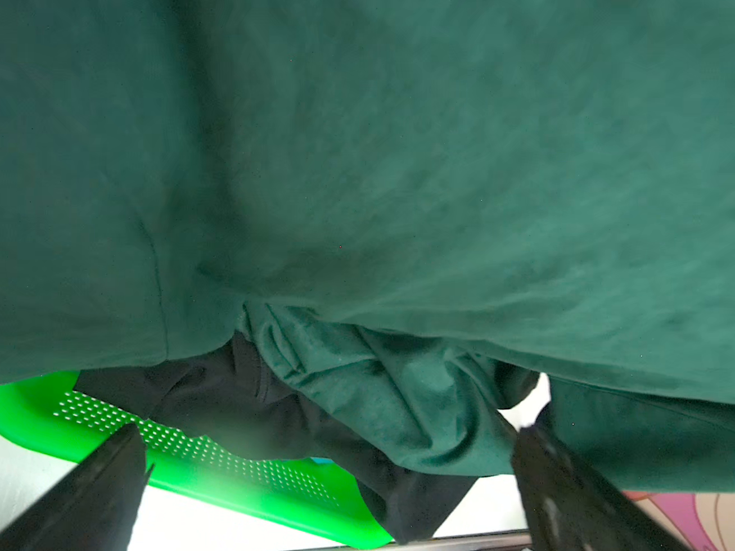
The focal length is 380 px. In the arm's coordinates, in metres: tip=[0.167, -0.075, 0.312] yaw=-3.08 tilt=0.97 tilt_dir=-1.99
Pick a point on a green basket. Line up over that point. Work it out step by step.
Green basket: at (298, 493)
Going straight down, the gripper lands at: (153, 404)
Offset right in the picture ≈ 0.116 m
Offset up in the picture ≈ -0.065 m
Picture right, in the arm's axes = (cos(yaw), sin(yaw)) = (cos(-3.08), sin(-3.08)) = (-0.998, -0.062)
Picture up, in the arm's axes = (-sin(yaw), cos(yaw)) = (0.062, -0.998)
Move = offset right * picture right + offset up * picture up = 0.116 * (-0.998, -0.062) + (-0.065) * (0.062, -0.998) = (-0.120, 0.058) m
New position = tip + move = (0.167, -0.075) + (-0.120, 0.058) = (0.047, -0.017) m
Distance to move = sqrt((-0.120)^2 + 0.058^2) = 0.133 m
Lined up already (within 0.02 m)? 0.133 >= 0.02, so no
